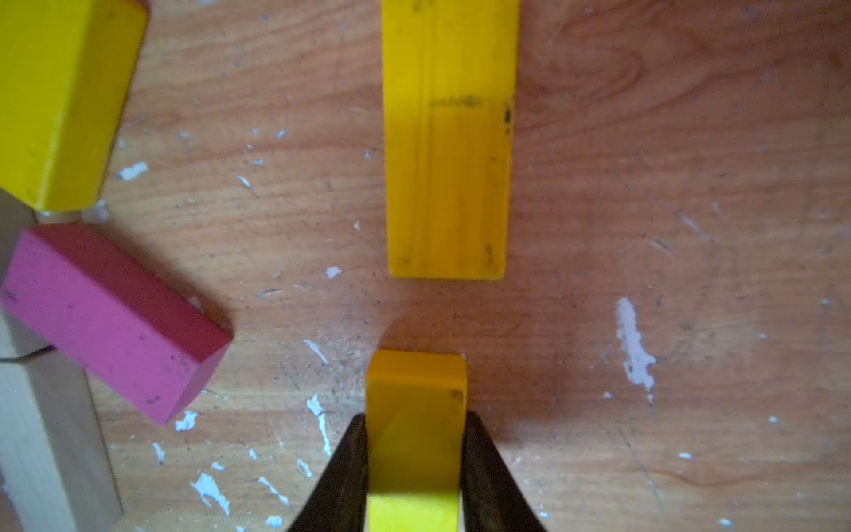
Prompt: As a diptych made by cutting this image in two, which panel omits the magenta block seen at [78, 291], right or left?
A. left
B. right
Response: B. right

Prompt: If the box drawn around the magenta block seen at [78, 291] is expanded until it covers the small yellow block seen at [447, 41] too, which vertical edge of the box stays where it was, the right or left one?
A. right
B. left
Response: B. left

